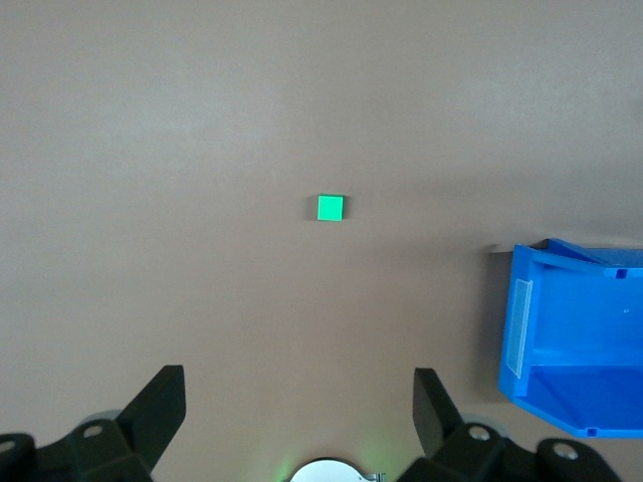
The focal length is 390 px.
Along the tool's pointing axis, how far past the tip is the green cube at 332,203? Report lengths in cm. 41
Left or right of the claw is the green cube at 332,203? right
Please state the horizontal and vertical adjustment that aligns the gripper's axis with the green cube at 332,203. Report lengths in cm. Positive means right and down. (2, -9)
